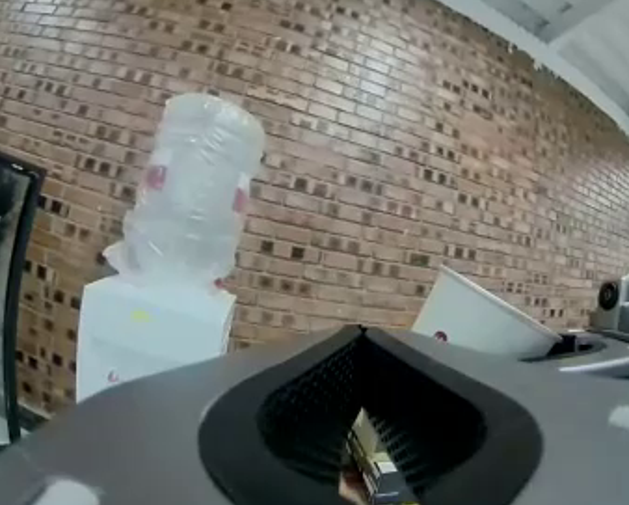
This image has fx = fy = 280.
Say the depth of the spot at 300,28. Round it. roughly 92 centimeters
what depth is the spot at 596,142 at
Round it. roughly 128 centimeters
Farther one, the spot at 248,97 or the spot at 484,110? the spot at 484,110
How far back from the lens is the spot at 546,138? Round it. roughly 117 centimeters
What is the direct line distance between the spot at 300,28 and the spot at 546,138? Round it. roughly 144 centimeters
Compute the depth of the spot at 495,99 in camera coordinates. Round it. roughly 110 centimeters
